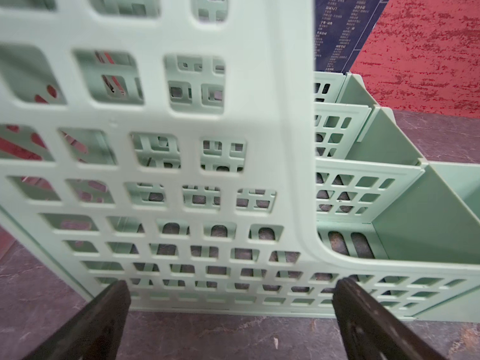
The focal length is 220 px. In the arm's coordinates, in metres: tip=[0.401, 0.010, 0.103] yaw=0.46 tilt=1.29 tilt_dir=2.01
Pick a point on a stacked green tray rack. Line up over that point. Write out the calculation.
Stacked green tray rack: at (159, 176)
Spot straight below the gripper: (222, 338)
Error right in the picture ≈ -0.029 m
Error up in the picture ≈ 0.016 m
Picture right, in the arm's axes = (cos(yaw), sin(yaw)) = (cos(0.46), sin(0.46)) = (0.896, 0.444)
Picture up, in the arm's axes = (-sin(yaw), cos(yaw)) = (-0.444, 0.896)
Move = error right · picture right + error up · picture up = -0.029 · (0.896, 0.444) + 0.016 · (-0.444, 0.896) = (-0.033, 0.001) m
New position = tip + move = (0.401, 0.010) + (-0.033, 0.001) = (0.368, 0.011) m
Distance to move = √((-0.033)² + 0.001²) = 0.033 m
Already lined up (within 0.02 m)? 0.033 ≥ 0.02, so no
